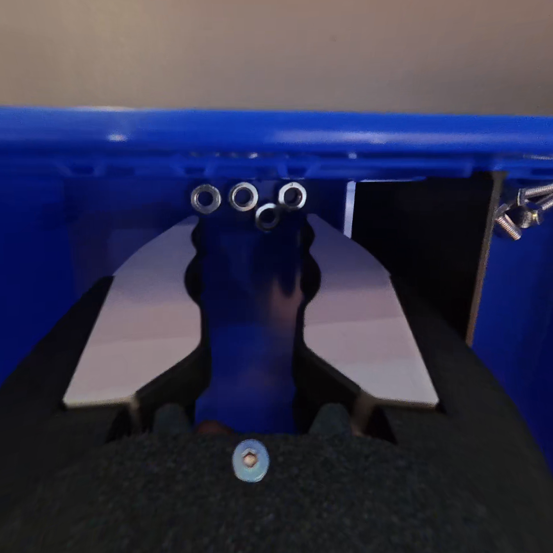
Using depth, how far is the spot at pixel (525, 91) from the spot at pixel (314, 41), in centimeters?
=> 10.9 cm.
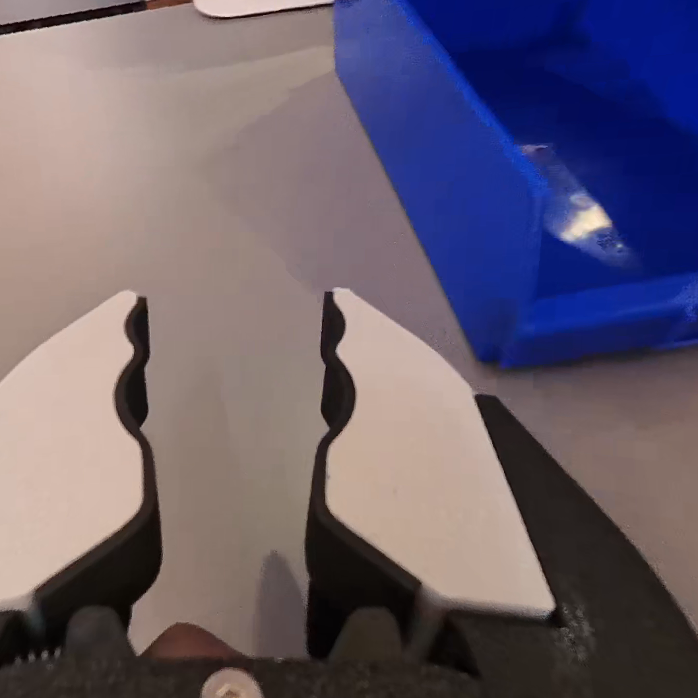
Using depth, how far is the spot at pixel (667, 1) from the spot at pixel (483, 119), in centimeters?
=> 25.9 cm.
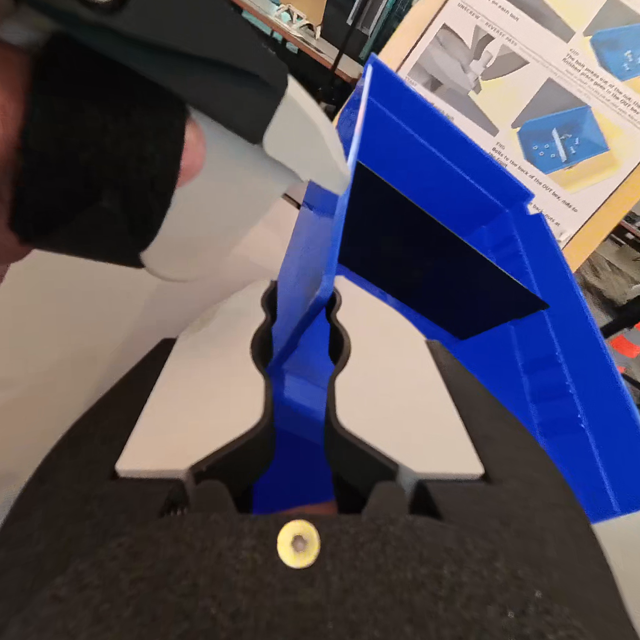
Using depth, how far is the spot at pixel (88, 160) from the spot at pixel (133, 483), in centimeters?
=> 5.7 cm.
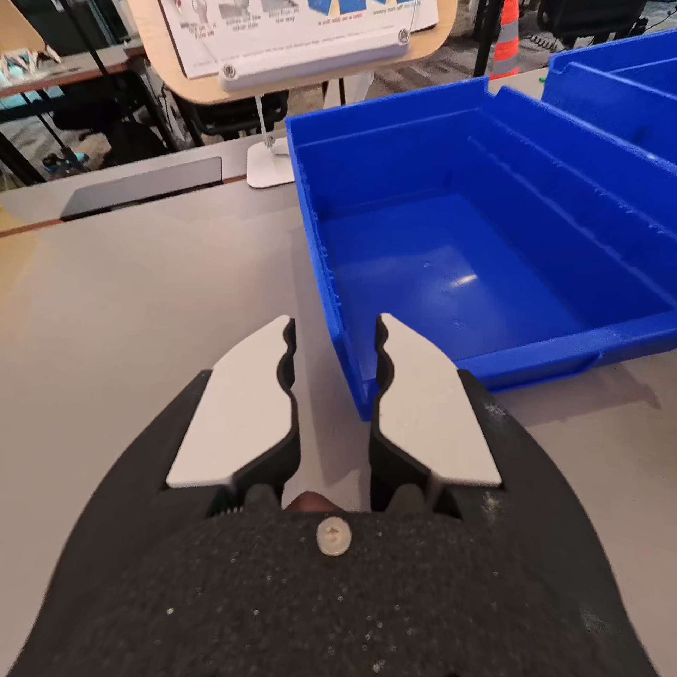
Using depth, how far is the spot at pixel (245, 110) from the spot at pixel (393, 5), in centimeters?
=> 152.7 cm.
